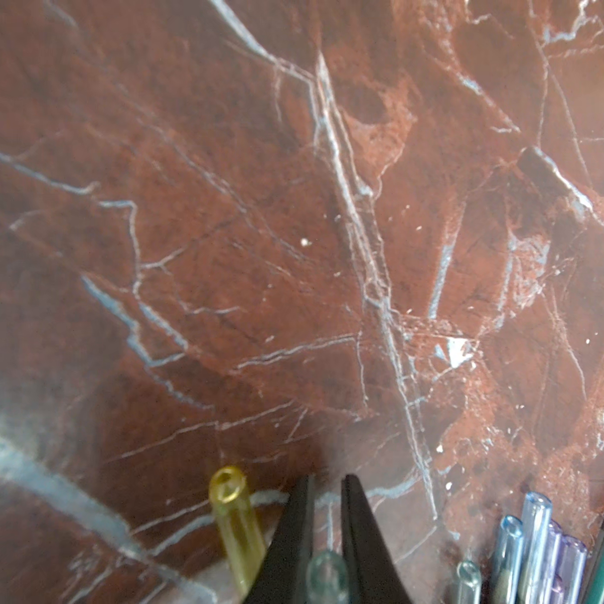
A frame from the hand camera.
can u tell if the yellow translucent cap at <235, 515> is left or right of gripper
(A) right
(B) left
B
